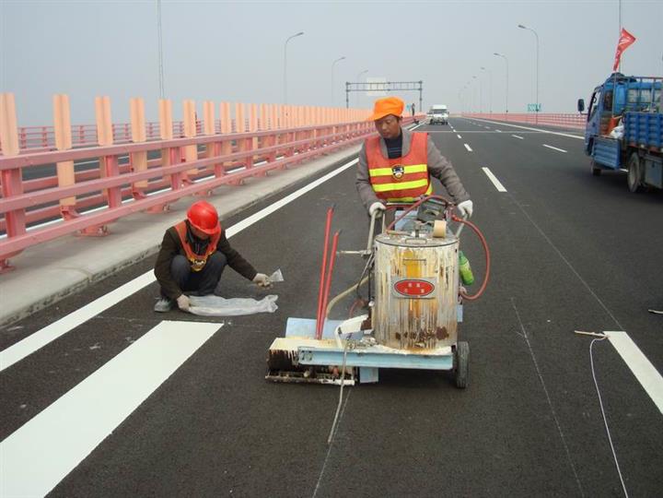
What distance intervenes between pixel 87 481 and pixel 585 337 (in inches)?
142

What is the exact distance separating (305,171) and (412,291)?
14648 mm

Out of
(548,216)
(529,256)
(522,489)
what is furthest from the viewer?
(548,216)

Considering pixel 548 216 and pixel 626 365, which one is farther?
pixel 548 216

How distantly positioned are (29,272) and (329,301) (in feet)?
9.17

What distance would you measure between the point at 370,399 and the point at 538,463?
43.4 inches

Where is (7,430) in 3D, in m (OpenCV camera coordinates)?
(-1.66, 0.93, 3.96)

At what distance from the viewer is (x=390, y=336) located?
4441 mm

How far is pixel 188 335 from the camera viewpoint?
5.62 meters

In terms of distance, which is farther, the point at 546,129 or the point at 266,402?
the point at 546,129

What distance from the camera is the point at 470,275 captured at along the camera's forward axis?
5.05m

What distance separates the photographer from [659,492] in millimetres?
3338

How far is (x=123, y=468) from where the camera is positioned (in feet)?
11.7

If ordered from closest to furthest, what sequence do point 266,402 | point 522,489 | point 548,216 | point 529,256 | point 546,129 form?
point 522,489 < point 266,402 < point 529,256 < point 548,216 < point 546,129

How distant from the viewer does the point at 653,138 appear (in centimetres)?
1363

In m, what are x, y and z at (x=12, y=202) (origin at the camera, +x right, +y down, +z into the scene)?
(-2.78, -0.40, 6.72)

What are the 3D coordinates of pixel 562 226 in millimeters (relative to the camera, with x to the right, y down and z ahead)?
(3222, -315, 10797)

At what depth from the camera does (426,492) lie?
11.0ft

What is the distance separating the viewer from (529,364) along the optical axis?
16.3ft

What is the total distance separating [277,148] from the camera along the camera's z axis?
1748 centimetres

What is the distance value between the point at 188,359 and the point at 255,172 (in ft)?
34.8

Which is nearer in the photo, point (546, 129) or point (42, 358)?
point (42, 358)

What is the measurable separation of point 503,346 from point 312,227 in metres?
5.59
